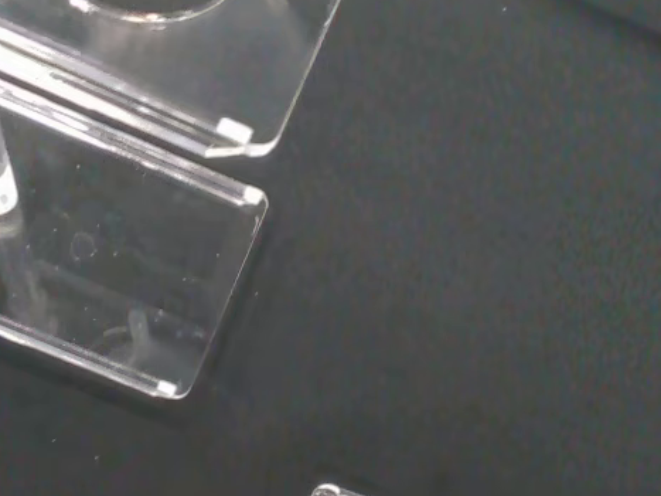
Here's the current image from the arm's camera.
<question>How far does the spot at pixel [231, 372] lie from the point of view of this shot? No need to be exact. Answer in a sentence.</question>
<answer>The distance between the lens and the spot at pixel [231, 372] is 0.34 metres.</answer>
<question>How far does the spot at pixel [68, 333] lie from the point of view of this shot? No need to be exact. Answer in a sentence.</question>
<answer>The distance between the lens and the spot at pixel [68, 333] is 0.33 metres.</answer>
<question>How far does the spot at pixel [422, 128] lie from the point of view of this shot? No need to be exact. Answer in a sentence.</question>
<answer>The distance between the lens and the spot at pixel [422, 128] is 0.40 metres.</answer>
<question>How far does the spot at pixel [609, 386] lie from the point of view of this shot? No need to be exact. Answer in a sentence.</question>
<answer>The distance between the lens and the spot at pixel [609, 386] is 0.38 metres.</answer>
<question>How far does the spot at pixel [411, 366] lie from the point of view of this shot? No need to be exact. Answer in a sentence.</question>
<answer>The distance between the lens and the spot at pixel [411, 366] is 0.36 metres.</answer>
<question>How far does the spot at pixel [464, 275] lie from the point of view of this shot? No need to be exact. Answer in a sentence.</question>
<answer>The distance between the lens and the spot at pixel [464, 275] is 0.38 metres.</answer>
